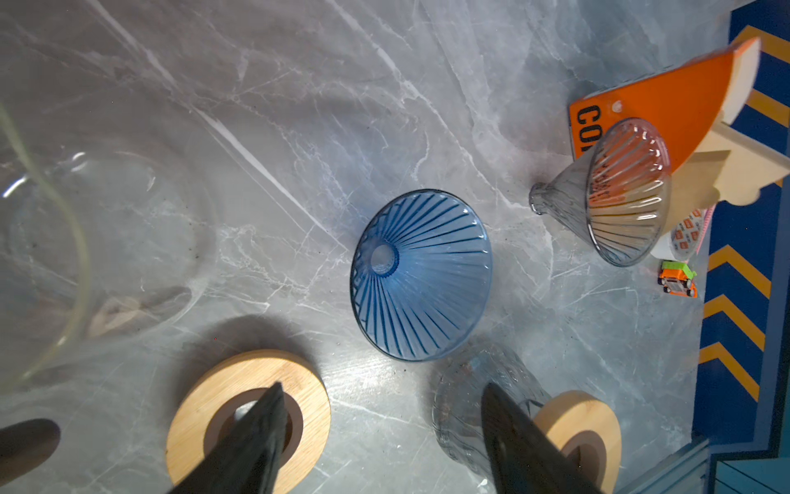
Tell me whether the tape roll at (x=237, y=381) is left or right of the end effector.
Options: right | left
left
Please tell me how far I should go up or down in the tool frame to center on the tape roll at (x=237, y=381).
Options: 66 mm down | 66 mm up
66 mm down
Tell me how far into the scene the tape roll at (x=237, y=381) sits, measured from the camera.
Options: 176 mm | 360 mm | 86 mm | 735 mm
176 mm
